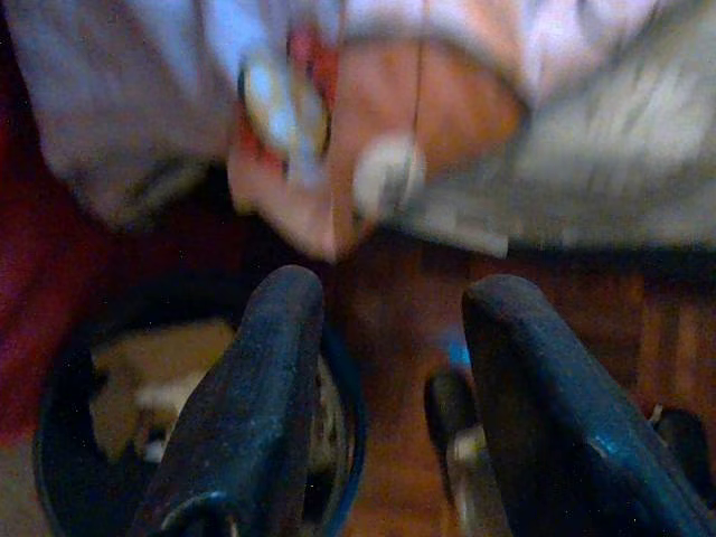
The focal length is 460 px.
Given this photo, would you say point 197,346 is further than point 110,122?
Yes

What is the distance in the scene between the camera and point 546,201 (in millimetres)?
369

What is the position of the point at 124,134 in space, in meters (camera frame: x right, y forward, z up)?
(-0.177, 0.341, 0.101)

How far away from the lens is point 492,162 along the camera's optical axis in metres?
0.325

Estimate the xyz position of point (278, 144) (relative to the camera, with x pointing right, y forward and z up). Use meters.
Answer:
(-0.050, 0.282, 0.077)

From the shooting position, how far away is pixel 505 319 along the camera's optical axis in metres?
0.079

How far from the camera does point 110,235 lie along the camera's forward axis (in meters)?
0.466

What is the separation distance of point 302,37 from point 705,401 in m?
0.664

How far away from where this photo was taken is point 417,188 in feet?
0.968

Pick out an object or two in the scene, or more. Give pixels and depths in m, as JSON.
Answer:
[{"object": "dark round bin", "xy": [67, 449], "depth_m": 0.447}]

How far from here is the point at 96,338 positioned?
45.3 cm

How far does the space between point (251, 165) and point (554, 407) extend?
265 mm

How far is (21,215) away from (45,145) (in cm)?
6.4

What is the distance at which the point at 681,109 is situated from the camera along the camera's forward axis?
284 mm

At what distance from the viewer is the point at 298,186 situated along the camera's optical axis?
11.56 inches

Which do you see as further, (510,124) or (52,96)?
(52,96)

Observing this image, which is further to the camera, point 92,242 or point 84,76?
point 92,242
